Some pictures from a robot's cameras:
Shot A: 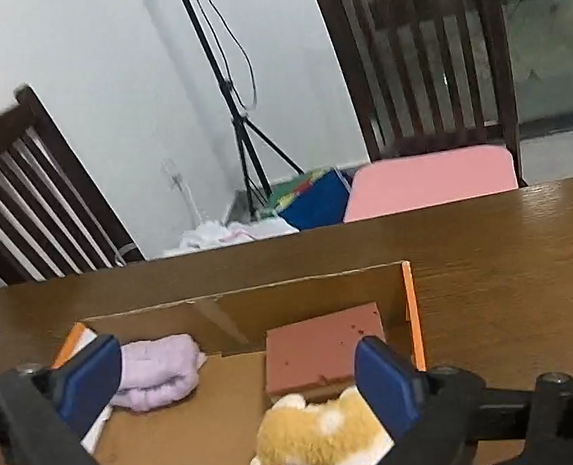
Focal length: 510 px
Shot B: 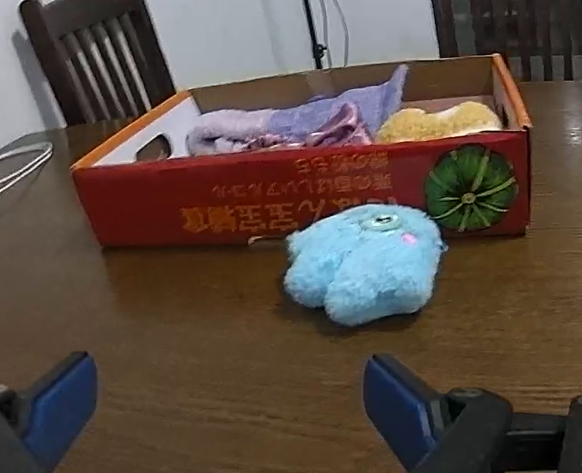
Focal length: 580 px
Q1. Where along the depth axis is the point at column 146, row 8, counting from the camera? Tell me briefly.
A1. Somewhere near 46.8 inches.

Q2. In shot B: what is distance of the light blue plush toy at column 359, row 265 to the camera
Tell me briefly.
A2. Estimated at 11.6 inches.

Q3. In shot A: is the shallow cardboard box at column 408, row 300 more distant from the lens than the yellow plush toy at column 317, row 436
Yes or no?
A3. yes

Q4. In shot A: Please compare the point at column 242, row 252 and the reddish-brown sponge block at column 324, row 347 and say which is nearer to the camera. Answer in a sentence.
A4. The reddish-brown sponge block at column 324, row 347 is the nearer one.

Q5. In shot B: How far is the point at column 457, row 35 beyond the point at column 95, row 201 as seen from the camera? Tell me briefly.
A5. 31.4 inches behind.

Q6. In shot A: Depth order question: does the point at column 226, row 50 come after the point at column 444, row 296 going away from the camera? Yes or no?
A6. yes

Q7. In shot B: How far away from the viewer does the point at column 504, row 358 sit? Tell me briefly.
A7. Approximately 10.1 inches.

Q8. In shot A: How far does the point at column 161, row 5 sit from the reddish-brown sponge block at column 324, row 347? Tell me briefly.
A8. Roughly 63.3 inches in a straight line.

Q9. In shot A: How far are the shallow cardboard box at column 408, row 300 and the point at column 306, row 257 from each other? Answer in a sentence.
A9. It's about 7.5 inches.

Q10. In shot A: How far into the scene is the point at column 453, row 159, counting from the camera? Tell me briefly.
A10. Close to 42.2 inches.

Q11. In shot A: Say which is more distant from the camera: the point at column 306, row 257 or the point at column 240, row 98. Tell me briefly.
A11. Looks like the point at column 240, row 98.

